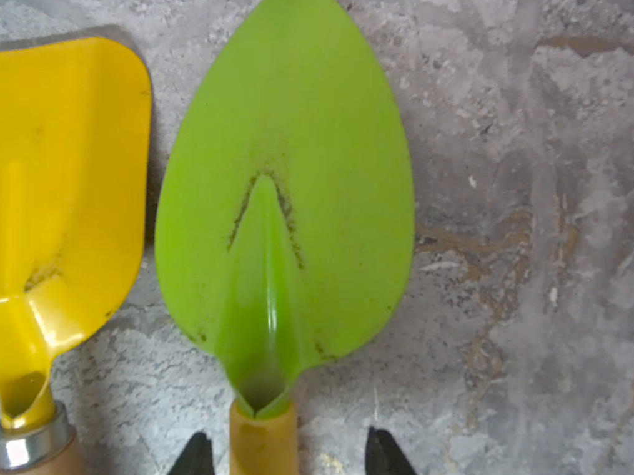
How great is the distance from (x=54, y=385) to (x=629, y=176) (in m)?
0.188

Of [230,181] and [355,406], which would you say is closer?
[230,181]

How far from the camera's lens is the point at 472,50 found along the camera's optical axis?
0.399 feet

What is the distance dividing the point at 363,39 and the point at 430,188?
4.4cm

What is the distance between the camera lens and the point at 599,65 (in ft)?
0.392

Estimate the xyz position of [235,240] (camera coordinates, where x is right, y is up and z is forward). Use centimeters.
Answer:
(-2.2, -0.1, 10.7)

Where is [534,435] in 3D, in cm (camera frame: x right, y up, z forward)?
(6.3, -5.3, 12.8)

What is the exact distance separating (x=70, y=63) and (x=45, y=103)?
14mm

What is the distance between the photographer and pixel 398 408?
0.427 ft

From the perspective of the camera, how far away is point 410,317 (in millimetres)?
128

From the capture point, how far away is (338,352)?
102mm

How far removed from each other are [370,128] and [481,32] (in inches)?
1.83

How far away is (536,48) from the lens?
120mm

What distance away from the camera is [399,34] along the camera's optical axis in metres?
0.123

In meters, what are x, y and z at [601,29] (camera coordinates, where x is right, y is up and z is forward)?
(0.079, 0.054, 0.119)

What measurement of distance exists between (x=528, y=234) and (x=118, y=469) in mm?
147

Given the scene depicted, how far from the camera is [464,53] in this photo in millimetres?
122

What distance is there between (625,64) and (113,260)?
0.151 m

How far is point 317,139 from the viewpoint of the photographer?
4.23 inches

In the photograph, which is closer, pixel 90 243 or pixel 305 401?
pixel 90 243
